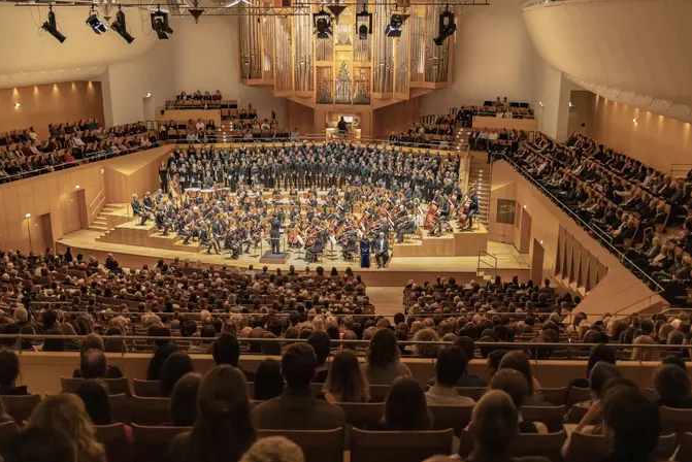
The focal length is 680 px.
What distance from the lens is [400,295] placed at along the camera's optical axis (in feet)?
48.6

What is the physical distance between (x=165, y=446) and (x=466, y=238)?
48.6 ft

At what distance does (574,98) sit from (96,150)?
49.7ft

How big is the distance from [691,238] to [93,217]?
15972 millimetres

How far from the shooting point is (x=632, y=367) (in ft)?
15.8

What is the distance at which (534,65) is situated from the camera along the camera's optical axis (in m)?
25.2

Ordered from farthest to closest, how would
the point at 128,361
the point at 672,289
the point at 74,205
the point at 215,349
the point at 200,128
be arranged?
the point at 200,128
the point at 74,205
the point at 672,289
the point at 128,361
the point at 215,349

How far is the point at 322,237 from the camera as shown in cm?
1622

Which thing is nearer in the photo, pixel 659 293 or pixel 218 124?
pixel 659 293

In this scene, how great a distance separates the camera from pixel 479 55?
26.0m

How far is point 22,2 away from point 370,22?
29.0 feet

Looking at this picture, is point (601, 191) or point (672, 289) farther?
point (601, 191)

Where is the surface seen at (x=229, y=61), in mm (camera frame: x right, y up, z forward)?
(-4720, 6871, 27590)

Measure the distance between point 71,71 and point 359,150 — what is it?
934 centimetres

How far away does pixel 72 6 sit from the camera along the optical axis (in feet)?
61.0

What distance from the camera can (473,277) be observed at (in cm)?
1571

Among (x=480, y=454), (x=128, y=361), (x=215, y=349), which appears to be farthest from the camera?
(x=128, y=361)

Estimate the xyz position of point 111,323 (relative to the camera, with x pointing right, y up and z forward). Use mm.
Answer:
(-2208, -871, 6424)

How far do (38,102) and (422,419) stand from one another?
866 inches

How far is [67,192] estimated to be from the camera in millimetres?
18776

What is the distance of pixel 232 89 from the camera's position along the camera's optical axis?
1099 inches

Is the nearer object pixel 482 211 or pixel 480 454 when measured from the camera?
pixel 480 454

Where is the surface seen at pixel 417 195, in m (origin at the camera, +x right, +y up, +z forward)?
(2.03, 1.02, 19.45)
